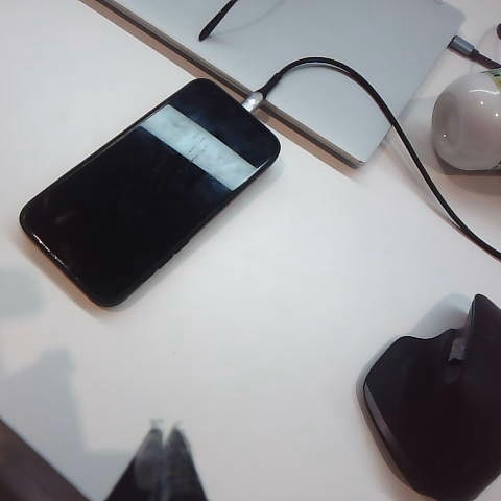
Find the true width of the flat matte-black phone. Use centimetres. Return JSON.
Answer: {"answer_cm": 8.1}
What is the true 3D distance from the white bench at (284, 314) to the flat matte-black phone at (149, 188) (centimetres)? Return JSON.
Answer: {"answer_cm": 11.4}
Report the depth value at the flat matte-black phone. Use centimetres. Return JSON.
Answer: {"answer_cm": 29.6}
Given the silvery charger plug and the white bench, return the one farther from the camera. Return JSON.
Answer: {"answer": "silvery charger plug"}
